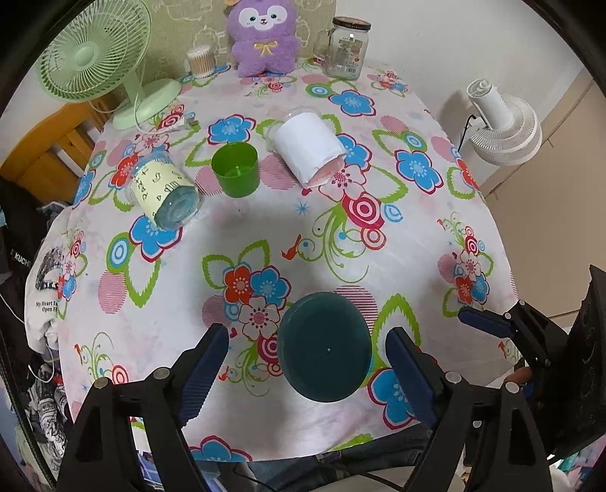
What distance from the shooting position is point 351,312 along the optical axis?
0.413ft

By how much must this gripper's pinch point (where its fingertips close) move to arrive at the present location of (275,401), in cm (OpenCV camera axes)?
(-2.9, 10.1, 7.0)

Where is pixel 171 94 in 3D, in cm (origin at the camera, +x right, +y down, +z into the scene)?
(-27.8, -35.2, 32.7)

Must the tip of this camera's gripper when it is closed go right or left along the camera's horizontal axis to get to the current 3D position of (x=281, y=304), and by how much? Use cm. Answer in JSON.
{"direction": "left", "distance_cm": 2.3}

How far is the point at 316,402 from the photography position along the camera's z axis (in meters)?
0.20

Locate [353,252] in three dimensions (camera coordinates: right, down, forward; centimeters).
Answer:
(5.3, -1.3, 25.2)

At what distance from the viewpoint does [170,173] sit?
20.3cm

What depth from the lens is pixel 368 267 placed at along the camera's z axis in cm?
24.7

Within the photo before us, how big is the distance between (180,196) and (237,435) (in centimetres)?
25.6

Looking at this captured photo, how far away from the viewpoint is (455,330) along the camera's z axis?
0.23 meters

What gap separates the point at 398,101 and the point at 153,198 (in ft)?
1.50

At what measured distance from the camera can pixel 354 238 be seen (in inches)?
10.11

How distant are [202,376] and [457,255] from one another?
30.7cm

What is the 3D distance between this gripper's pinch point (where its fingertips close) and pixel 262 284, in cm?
11.5

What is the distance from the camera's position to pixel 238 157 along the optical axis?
0.25 m

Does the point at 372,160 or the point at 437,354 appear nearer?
the point at 437,354

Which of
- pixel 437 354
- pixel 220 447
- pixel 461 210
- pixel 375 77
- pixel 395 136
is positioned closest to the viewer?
pixel 220 447

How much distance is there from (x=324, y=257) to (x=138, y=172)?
0.23 m

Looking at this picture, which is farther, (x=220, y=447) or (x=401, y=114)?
(x=401, y=114)

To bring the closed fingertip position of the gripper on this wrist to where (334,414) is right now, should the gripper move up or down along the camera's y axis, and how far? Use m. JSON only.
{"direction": "down", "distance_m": 0.118}

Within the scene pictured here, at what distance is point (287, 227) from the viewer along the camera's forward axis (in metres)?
0.26

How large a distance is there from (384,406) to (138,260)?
0.33 meters

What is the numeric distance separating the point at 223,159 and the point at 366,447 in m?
0.48

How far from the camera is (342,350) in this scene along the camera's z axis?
11.8cm

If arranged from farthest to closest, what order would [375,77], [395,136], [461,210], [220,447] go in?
[375,77]
[395,136]
[461,210]
[220,447]

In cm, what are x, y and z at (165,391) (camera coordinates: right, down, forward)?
(-5.2, 4.8, 6.5)
